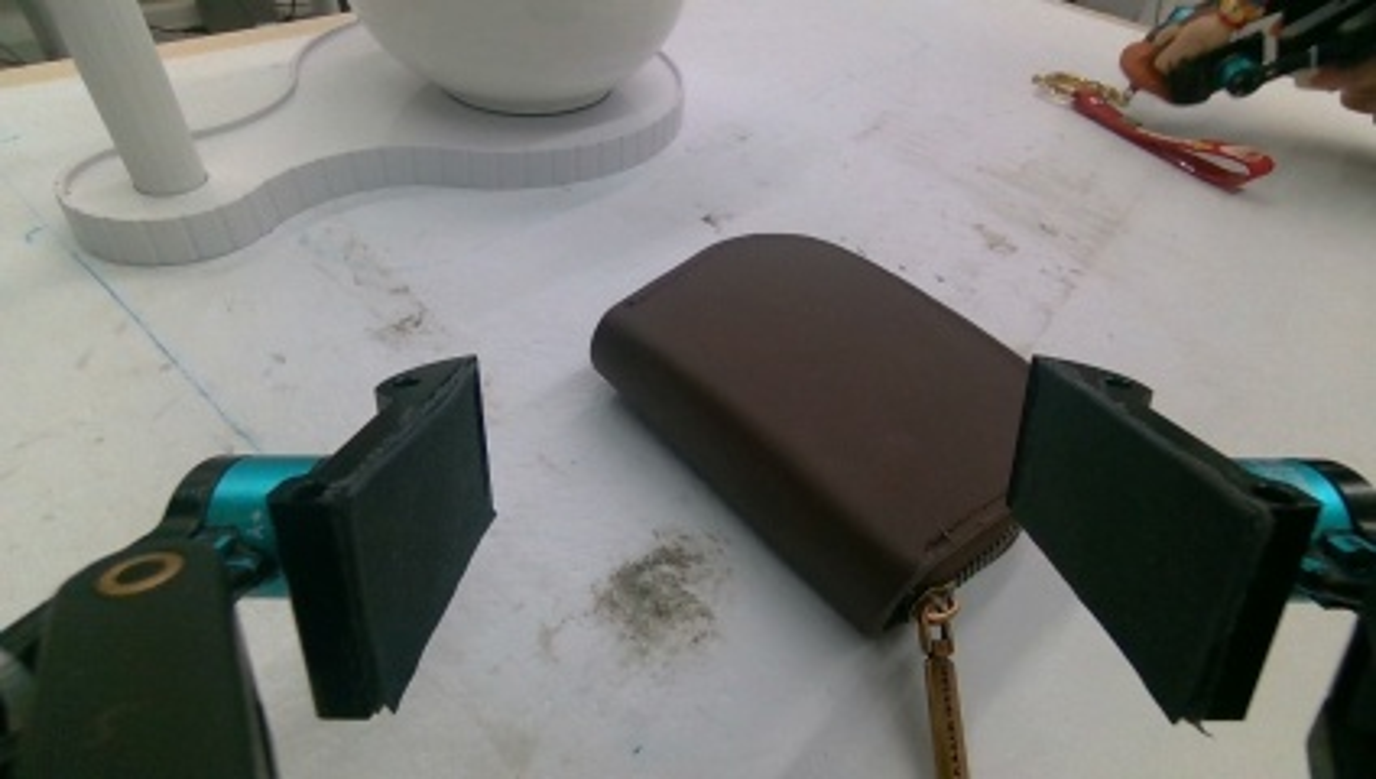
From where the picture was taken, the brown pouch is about 17.3 cm away.
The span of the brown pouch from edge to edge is 11.0 cm.
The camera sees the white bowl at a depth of 25.1 cm.
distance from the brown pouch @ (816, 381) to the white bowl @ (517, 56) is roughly 16.8 cm
